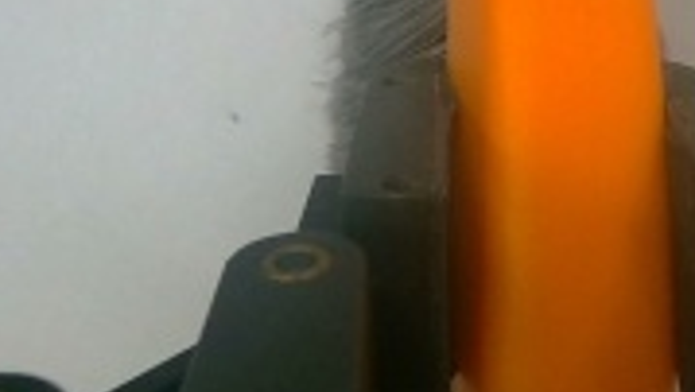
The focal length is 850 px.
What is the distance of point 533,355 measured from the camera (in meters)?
0.08

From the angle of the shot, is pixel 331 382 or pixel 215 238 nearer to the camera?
pixel 331 382

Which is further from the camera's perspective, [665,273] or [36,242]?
[36,242]

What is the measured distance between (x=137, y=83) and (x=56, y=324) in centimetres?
4.8

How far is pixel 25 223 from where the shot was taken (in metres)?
0.18

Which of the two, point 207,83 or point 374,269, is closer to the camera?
point 374,269

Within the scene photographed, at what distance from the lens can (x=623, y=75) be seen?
7.9cm

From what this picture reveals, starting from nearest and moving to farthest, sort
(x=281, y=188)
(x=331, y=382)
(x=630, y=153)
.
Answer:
(x=331, y=382) → (x=630, y=153) → (x=281, y=188)

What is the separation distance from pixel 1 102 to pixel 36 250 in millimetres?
35

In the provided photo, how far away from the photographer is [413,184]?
0.07 m

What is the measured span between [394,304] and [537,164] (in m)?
0.02

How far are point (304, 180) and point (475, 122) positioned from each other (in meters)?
0.08

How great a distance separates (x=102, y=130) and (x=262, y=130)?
0.03m

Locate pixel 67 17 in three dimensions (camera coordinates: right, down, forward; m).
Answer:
(-0.058, -0.038, 0.186)

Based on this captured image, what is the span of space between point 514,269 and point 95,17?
13.2cm

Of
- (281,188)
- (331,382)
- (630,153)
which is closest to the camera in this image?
(331,382)

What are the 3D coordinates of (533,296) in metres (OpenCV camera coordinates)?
(0.018, 0.010, 0.079)

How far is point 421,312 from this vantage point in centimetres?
7.5

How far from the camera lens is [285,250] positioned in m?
0.07

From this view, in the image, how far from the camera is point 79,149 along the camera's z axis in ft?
0.58

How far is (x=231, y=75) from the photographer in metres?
0.17

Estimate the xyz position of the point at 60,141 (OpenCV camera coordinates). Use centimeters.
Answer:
(-5.6, -1.1, 17.8)

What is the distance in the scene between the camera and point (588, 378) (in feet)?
0.26
